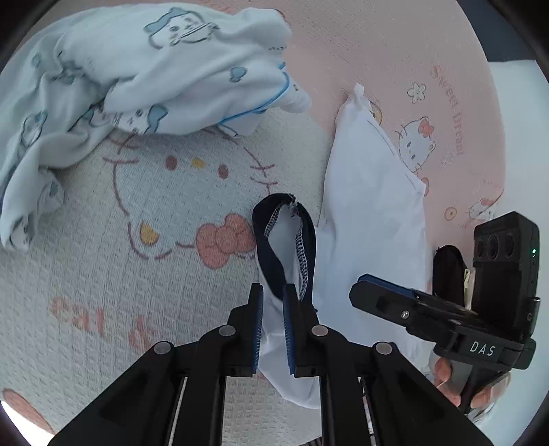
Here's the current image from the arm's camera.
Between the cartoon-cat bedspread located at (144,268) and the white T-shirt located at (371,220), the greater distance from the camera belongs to the white T-shirt.
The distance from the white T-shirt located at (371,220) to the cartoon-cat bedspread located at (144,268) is 9.8 in.
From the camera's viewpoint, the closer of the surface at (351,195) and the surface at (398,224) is the surface at (351,195).
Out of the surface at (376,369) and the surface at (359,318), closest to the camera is the surface at (376,369).
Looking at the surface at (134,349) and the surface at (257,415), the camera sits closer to the surface at (134,349).
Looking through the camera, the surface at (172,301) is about 4.2 in away.
